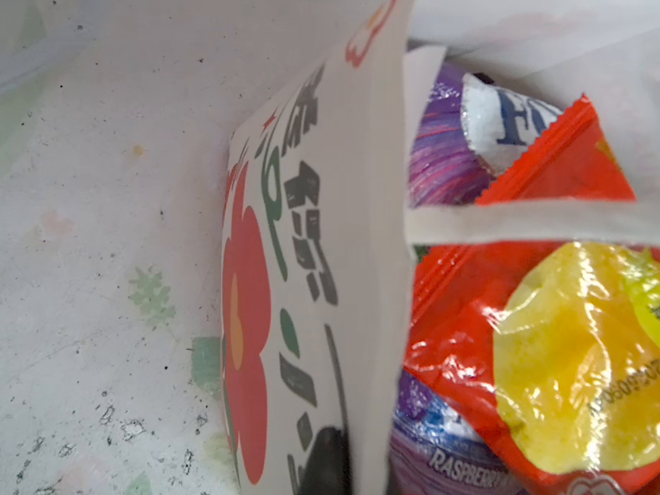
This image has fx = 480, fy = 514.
I wonder if the spot at pixel x=32, y=196 is further away from the camera than the spot at pixel x=607, y=385. Answer in JSON.
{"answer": true}
What's the camera's distance to the spot at pixel x=224, y=27 (m)? Answer in JSON.
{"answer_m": 0.323}
Please estimate how far the spot at pixel x=307, y=350 lies from the spot at pixel x=455, y=460. Use m. Answer in JSON.
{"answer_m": 0.060}
The spot at pixel x=307, y=350 is how far from the camera (m)? Answer in JSON.
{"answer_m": 0.114}
Ranking the spot at pixel x=455, y=460 and the spot at pixel x=141, y=108 by distance from the camera, which comes out farther? Answer in JSON.
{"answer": "spot at pixel x=141, y=108"}
How far into the scene is the spot at pixel x=541, y=352, counting from the camera (m)? Answer in JSON.
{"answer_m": 0.128}
